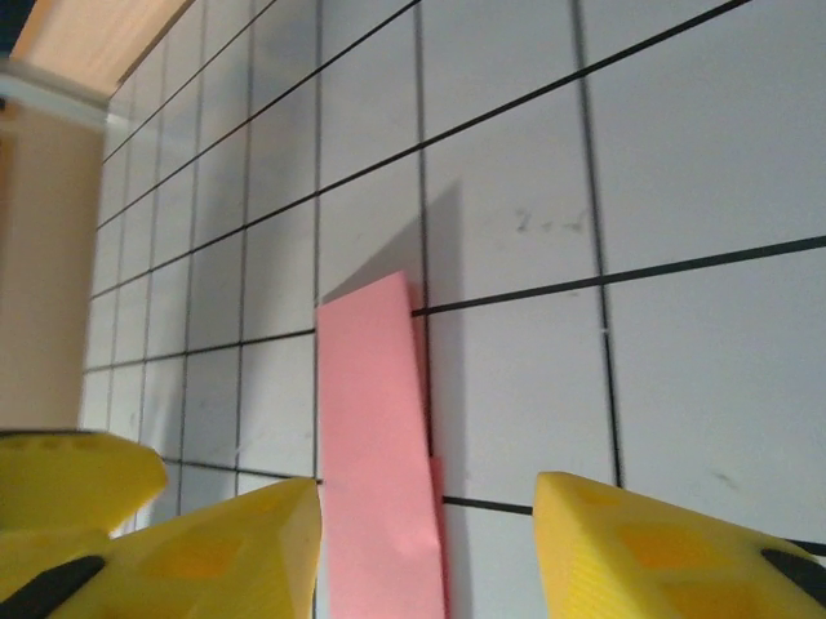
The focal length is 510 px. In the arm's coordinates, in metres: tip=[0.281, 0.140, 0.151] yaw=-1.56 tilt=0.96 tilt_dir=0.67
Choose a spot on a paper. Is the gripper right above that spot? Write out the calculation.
Paper: at (376, 440)
Where the gripper would land: (664, 462)
Error right in the image ≈ -0.159 m
Error up in the image ≈ 0.011 m
Image right, in the arm's axes = (cos(yaw), sin(yaw)) = (cos(-1.56), sin(-1.56)) = (0.011, -1.000)
Image up, in the arm's axes = (-sin(yaw), cos(yaw)) = (1.000, 0.011)
Move = error right · image right + error up · image up = -0.159 · (0.011, -1.000) + 0.011 · (1.000, 0.011) = (0.009, 0.159) m
Goal = tip + move = (0.281, 0.140) + (0.009, 0.159) = (0.290, 0.299) m
Length of the move = √(0.009² + 0.159²) = 0.159 m
Lined up (within 0.02 m)? 0.159 ≥ 0.02, so no
